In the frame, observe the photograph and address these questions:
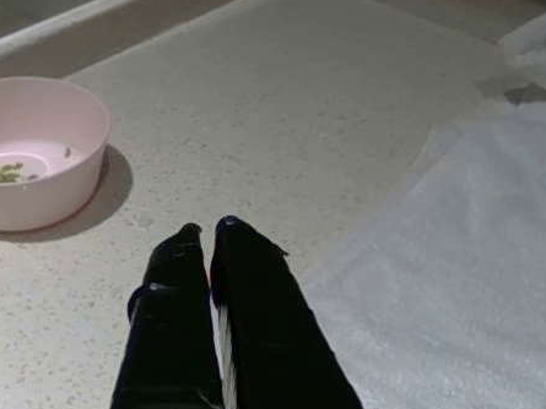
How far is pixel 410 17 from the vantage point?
0.712 m

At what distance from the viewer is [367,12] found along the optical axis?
2.359ft

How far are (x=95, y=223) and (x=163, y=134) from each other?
0.107 meters

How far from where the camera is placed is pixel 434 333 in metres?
0.415

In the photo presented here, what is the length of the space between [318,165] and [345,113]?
2.69 inches

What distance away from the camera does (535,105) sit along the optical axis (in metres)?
0.579

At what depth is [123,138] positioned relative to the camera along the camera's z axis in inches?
21.69

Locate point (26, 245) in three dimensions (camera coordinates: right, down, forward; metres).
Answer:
(-0.148, 0.024, 0.458)

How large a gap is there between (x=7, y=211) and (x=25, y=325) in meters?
0.073

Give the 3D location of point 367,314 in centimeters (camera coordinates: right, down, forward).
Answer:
(4.7, 5.8, 42.3)

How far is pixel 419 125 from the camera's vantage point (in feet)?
1.902

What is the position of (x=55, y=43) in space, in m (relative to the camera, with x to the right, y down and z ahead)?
(-0.166, -0.121, 0.596)

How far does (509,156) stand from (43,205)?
11.38 inches

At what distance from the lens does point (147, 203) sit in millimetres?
494

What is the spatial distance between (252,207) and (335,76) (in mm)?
176

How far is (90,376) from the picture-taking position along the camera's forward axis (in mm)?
382

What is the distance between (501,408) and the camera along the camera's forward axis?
14.98 inches

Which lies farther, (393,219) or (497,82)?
(497,82)

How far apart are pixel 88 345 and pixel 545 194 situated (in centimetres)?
28.6

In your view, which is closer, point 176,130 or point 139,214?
point 139,214
